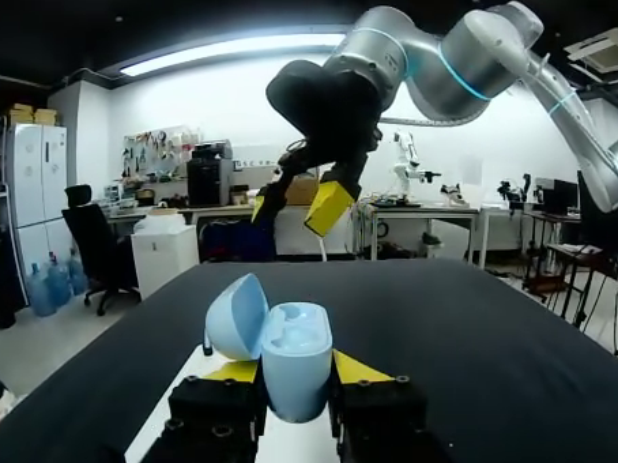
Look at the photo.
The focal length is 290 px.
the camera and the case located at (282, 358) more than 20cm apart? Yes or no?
No
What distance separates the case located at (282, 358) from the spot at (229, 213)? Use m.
2.567m
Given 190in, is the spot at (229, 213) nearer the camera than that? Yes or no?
Yes
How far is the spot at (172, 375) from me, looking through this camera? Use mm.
252mm
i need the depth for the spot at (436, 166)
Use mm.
2865mm
